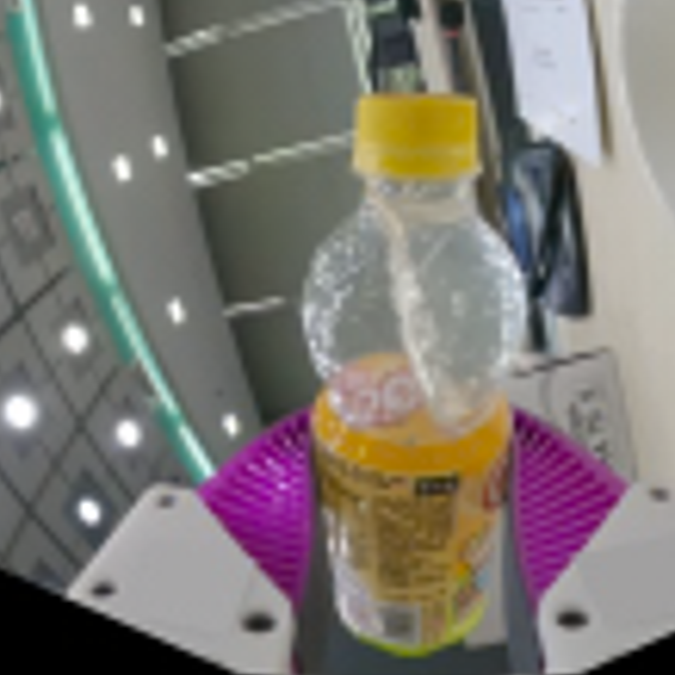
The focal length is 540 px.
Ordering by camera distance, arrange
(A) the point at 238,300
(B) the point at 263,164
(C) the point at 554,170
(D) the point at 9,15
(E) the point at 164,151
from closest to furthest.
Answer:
(C) the point at 554,170 < (D) the point at 9,15 < (E) the point at 164,151 < (B) the point at 263,164 < (A) the point at 238,300

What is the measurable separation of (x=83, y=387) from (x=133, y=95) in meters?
2.508

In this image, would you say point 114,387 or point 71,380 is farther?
point 114,387

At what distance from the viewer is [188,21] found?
457.4 cm

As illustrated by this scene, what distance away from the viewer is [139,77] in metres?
4.102

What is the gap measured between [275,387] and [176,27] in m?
3.860

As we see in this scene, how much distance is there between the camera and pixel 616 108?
32.4 cm

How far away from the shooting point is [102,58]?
3.490 meters

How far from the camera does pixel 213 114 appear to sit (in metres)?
4.889

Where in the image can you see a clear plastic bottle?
(411, 349)

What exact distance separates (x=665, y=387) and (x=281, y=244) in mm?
5055

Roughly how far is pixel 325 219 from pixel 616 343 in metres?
4.812

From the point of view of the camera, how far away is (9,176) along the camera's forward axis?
2.500 m

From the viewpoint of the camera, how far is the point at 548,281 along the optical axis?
0.593 meters

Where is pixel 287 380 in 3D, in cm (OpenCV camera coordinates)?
(-53.2, 47.6, 578.7)

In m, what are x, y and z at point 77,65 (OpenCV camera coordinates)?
(-1.927, -1.770, 3.164)

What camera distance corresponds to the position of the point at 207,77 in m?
4.762

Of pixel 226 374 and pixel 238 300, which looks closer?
pixel 226 374
